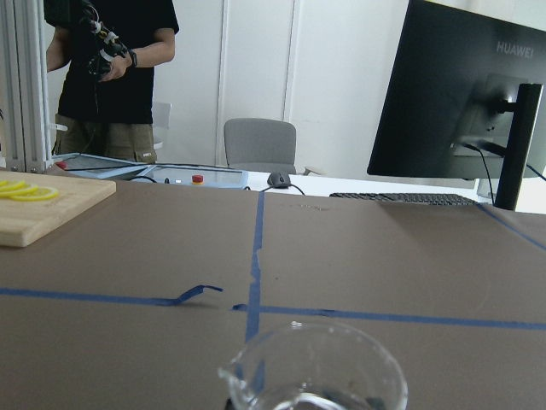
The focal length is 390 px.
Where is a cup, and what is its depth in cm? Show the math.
Pixel: (299, 366)
Opposite edges: (226, 366), (398, 366)
Size in the image = 398 - 226 = 172 px
Real size ≈ 11.9 cm
Distance from the camera = focal length × real size / size in the image = 390 × 11.9 / 172 = 27.0 cm
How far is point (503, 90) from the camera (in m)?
0.793
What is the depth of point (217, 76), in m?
2.449
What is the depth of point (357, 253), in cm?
47.3
